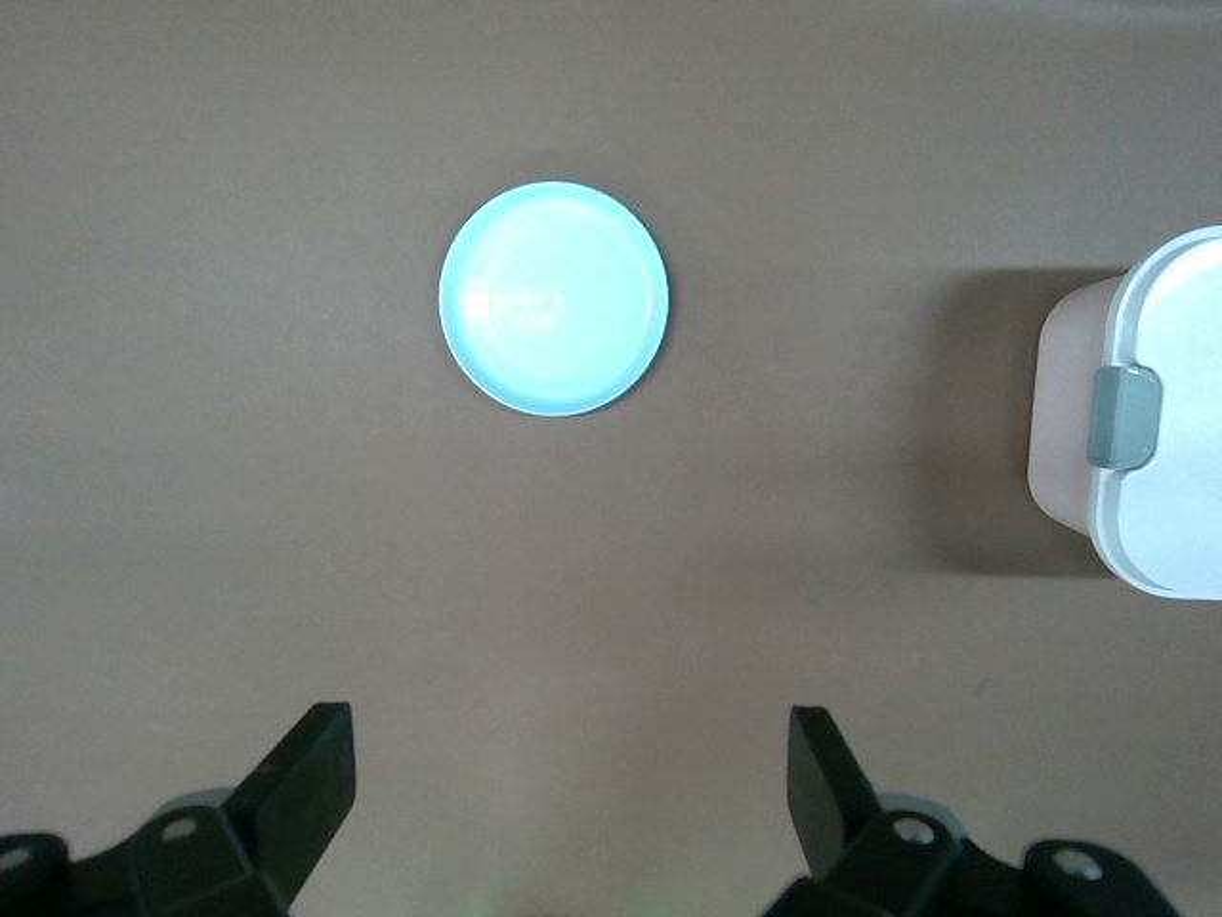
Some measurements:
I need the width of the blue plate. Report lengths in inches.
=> 7.2 inches
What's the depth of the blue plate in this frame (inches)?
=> 23.7 inches
